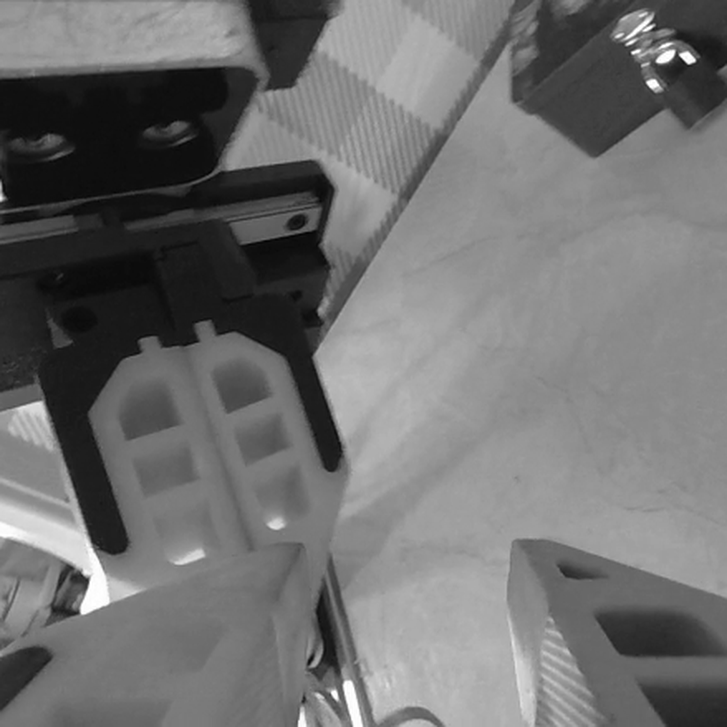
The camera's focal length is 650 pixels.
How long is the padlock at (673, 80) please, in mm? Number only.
74

